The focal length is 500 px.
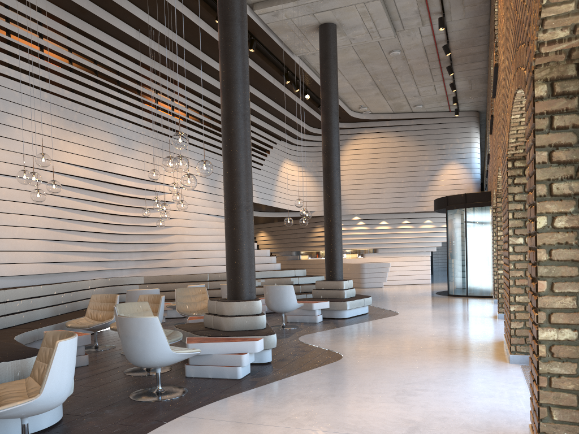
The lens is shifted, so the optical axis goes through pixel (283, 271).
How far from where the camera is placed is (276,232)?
2133cm

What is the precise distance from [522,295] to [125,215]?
7.46 m

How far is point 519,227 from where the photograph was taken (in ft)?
17.6

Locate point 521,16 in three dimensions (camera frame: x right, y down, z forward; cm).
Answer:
(159, -170, 333)

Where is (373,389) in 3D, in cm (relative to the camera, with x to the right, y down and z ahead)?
(82, 108, 455)

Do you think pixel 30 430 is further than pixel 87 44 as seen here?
No

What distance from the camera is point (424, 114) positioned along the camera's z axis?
57.2 ft

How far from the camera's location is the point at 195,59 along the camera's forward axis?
10853 mm

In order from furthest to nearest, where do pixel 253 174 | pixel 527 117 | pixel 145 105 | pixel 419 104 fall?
1. pixel 419 104
2. pixel 253 174
3. pixel 145 105
4. pixel 527 117

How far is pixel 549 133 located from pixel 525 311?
3145 mm

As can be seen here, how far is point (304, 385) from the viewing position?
478 cm

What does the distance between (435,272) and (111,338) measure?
2505cm

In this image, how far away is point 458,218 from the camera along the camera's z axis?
13.5 meters

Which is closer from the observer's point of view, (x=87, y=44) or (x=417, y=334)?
(x=417, y=334)

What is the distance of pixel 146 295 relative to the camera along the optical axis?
7123 millimetres

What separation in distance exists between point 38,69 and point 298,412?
683 cm

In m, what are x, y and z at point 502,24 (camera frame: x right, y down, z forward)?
(2.48, -2.79, 5.64)

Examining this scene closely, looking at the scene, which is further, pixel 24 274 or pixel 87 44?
pixel 87 44

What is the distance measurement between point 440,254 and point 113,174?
28101mm

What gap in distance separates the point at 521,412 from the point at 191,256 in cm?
863

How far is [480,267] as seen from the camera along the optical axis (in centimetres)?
1312

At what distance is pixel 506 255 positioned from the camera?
5.84 meters

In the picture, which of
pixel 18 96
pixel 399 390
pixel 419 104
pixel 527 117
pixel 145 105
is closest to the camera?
pixel 527 117
